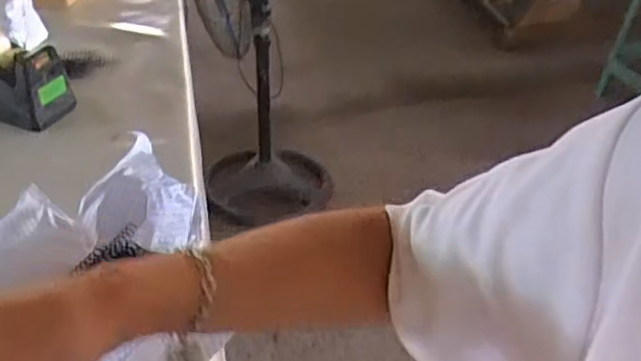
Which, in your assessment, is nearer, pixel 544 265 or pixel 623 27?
pixel 544 265

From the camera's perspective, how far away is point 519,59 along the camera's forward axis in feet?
7.268

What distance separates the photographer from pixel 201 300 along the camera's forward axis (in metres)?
0.322

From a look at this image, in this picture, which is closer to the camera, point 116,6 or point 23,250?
point 23,250

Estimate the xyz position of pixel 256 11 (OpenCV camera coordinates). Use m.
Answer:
(-0.157, -0.412, 1.587)

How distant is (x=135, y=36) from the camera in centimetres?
96.8

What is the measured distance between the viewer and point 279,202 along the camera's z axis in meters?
1.613

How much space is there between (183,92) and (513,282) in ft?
2.008

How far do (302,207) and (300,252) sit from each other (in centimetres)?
117.4

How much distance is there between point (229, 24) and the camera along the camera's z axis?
1.505 m

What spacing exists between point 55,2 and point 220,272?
87.0 centimetres

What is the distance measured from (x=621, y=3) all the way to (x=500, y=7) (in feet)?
1.071

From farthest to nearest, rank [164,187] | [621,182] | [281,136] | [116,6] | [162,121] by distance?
[281,136], [116,6], [162,121], [164,187], [621,182]

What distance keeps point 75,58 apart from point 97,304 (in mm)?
694

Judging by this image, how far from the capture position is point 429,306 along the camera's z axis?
0.377m

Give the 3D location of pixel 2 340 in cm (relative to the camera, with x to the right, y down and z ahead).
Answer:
(-12.5, 6.3, 25.0)

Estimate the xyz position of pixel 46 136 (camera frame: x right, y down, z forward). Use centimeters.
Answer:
(-31.5, -4.9, 72.5)

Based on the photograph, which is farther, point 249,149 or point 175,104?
point 249,149

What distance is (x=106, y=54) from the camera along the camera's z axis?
89.6 cm

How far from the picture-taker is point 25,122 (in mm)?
751

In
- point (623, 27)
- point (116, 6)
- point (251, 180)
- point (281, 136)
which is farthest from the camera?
point (623, 27)

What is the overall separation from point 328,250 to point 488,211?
9.9cm

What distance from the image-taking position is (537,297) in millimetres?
317
